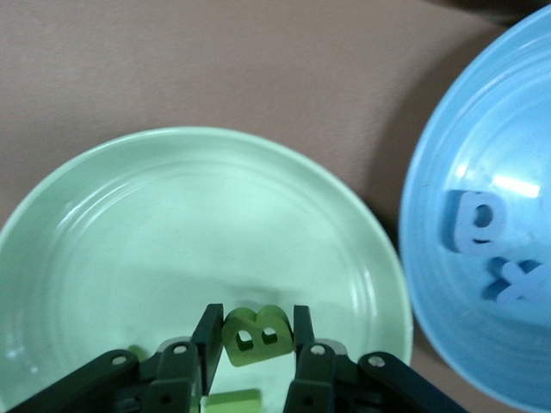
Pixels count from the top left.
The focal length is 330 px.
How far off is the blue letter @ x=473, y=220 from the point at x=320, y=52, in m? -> about 0.110 metres
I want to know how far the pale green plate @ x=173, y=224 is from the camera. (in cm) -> about 16.5 centimetres
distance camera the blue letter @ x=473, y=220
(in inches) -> about 6.4 inches
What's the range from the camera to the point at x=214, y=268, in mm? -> about 170 millimetres
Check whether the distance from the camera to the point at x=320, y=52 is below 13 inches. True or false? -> true
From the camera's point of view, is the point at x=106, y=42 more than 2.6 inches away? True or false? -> true
